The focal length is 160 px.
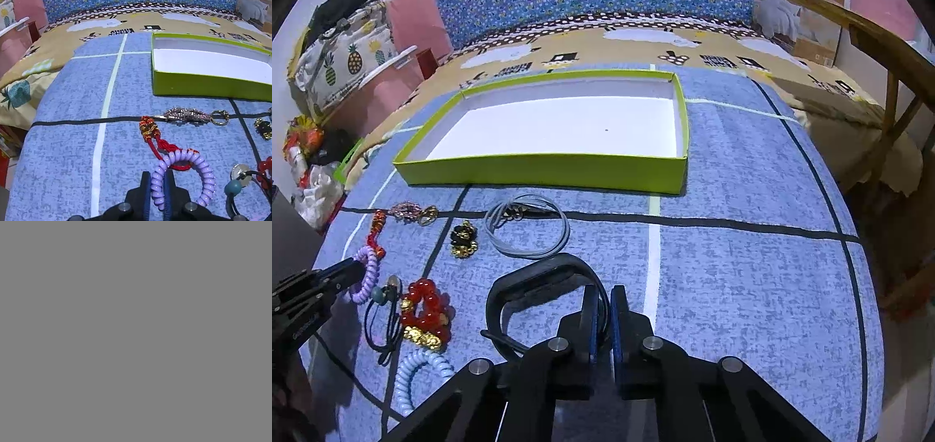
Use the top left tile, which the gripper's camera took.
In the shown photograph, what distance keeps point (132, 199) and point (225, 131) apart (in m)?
0.120

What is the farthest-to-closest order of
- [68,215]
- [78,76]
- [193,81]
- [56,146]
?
[78,76], [193,81], [56,146], [68,215]

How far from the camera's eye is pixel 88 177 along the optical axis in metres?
0.122

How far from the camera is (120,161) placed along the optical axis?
13.1 centimetres

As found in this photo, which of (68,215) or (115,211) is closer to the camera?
(115,211)

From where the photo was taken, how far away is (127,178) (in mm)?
120

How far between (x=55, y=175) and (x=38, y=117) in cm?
9.2

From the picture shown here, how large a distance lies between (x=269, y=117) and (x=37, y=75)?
569mm

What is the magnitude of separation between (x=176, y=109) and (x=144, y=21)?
28.36 inches

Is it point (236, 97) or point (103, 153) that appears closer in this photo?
point (103, 153)

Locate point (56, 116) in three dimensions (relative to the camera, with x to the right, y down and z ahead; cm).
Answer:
(-9.8, 0.4, 17.7)

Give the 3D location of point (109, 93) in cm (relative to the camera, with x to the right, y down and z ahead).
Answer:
(-3.3, -2.2, 20.0)

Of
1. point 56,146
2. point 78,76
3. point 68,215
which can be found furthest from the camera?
point 78,76

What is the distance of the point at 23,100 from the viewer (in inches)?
17.08

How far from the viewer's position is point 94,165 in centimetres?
13.0

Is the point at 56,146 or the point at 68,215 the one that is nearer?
the point at 68,215

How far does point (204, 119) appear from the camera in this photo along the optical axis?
0.155m

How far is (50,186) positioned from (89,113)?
0.091m

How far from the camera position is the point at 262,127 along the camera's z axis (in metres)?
0.137

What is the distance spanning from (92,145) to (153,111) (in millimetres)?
73

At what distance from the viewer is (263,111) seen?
161 millimetres

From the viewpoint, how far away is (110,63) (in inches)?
10.22

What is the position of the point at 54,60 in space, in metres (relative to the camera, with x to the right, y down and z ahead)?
(-0.259, -0.164, 0.443)
